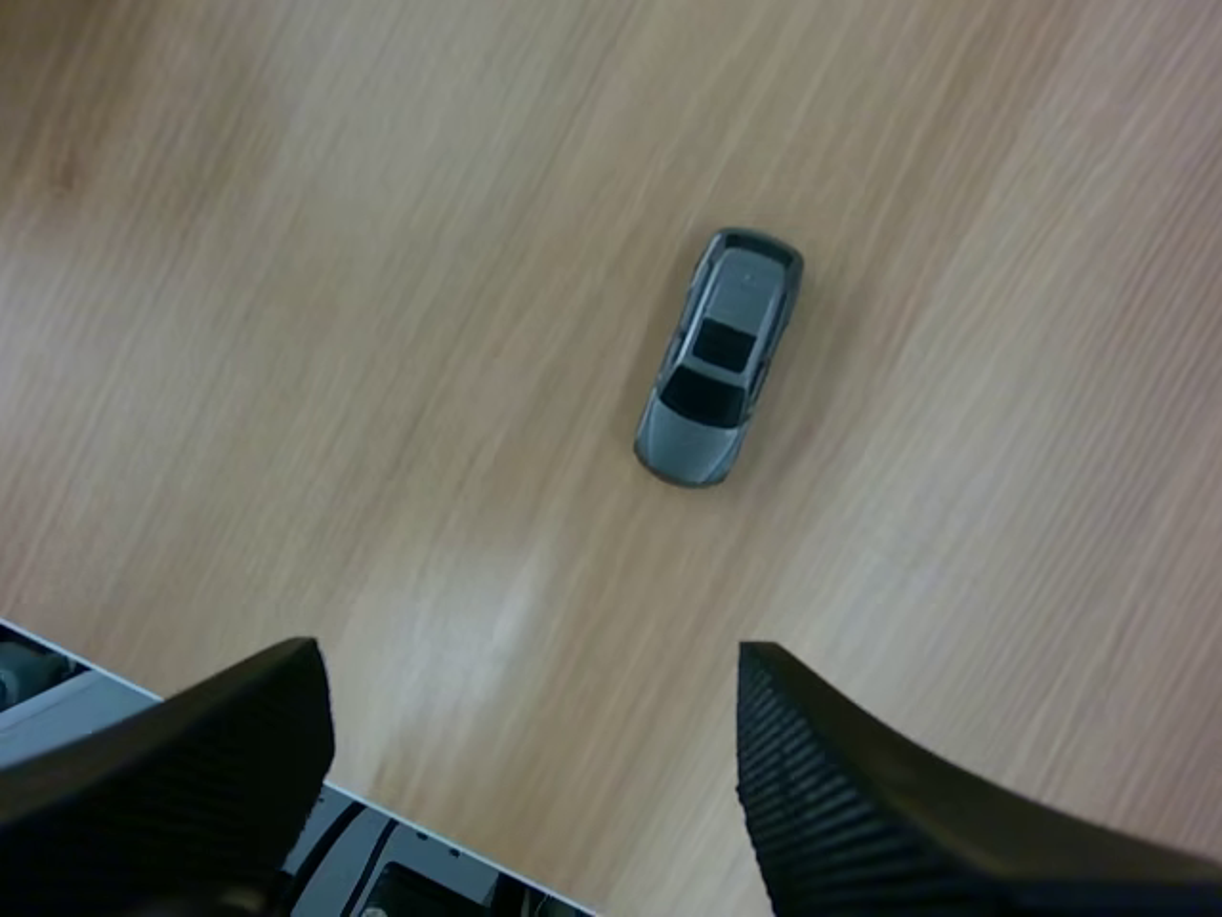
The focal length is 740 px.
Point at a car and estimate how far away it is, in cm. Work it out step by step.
Location: (694, 425)
Opposite edges: (672, 481), (764, 236)
Apparent size = √((764 - 672)² + (481 - 236)²) = 262 px
Physical size ≈ 6.6 cm
Depth = focal length × physical size / apparent size = 740 × 6.6 / 262 = 18.6 cm
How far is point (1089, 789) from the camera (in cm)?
21.3
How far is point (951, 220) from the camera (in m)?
0.199
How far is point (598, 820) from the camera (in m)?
0.216
